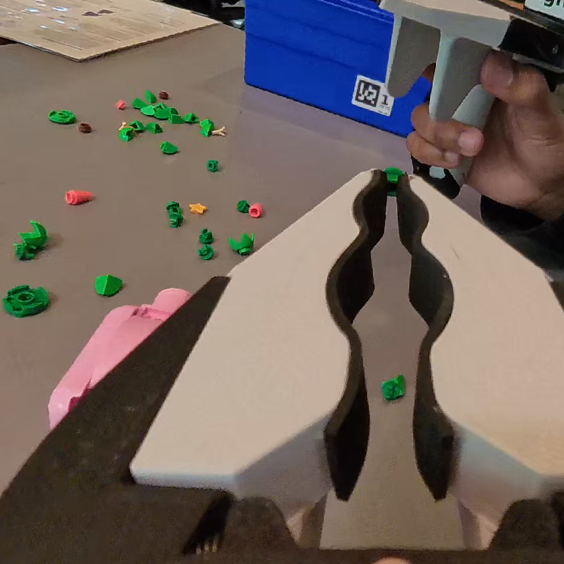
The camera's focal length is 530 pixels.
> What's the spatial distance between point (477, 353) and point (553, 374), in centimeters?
1.1 cm
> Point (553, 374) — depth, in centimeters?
7.2 cm
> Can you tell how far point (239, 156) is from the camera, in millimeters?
413 mm
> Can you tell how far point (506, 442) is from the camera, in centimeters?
6.5 cm
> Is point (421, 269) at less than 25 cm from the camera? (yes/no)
yes
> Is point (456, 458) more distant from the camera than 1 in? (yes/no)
yes
